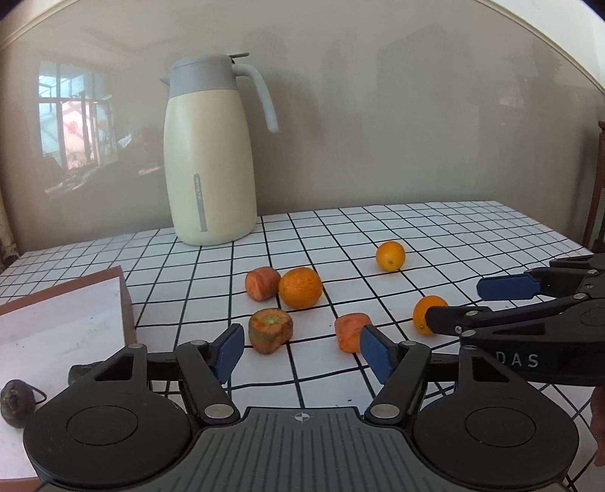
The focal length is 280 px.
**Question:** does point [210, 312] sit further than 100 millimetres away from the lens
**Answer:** yes

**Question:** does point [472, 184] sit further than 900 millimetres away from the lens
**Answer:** no

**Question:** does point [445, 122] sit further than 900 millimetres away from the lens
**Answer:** no

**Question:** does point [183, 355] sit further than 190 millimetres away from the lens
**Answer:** no

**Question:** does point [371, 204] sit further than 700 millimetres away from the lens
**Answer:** no

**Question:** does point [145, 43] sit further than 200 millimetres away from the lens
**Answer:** yes

